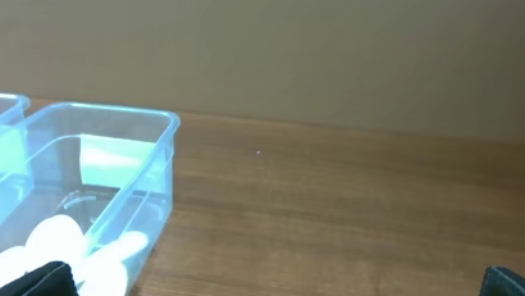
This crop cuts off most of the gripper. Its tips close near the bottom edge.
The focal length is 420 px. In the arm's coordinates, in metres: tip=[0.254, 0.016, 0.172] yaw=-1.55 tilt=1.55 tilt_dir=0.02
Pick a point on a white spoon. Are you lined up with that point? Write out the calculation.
White spoon: pixel (103, 291)
Going straight down, the gripper lands: below the image
Error right in the image ≈ -0.116 m
Error up in the image ≈ 0.152 m
Image right, in the arm's axes = (cos(yaw), sin(yaw)) = (cos(-1.55), sin(-1.55)) = (0.021, -1.000)
Image up, in the arm's axes = (-sin(yaw), cos(yaw)) = (1.000, 0.021)
Move = error right · image right + error up · image up = -0.116 · (0.021, -1.000) + 0.152 · (1.000, 0.021) = (0.150, 0.119) m
Target = tip + move = (0.254, 0.016) + (0.150, 0.119) = (0.404, 0.135) m
Length of the move = √(0.150² + 0.119²) = 0.191 m
Lined up (within 0.02 m)? 0.191 ≥ 0.02, so no
